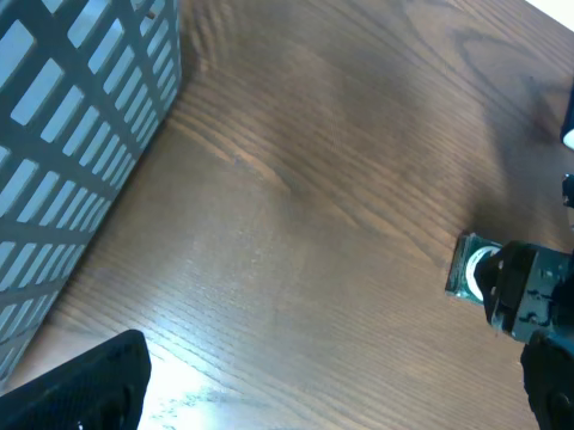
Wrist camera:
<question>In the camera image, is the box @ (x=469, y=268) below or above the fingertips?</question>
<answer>above</answer>
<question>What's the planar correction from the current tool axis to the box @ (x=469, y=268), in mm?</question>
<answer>135 mm right, then 143 mm down</answer>
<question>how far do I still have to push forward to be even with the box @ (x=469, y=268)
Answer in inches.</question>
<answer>9.9 in</answer>
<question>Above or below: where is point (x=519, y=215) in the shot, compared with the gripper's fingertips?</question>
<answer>above</answer>
